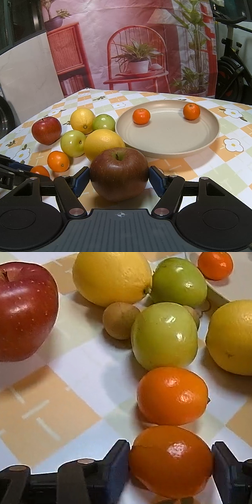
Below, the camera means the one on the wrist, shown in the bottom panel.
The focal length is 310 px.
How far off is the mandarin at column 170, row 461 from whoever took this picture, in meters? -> 0.135m
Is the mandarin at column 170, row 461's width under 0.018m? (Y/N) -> N
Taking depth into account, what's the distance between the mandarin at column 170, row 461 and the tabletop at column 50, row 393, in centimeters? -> 9.4cm
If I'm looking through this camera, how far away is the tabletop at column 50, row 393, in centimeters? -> 18.5cm
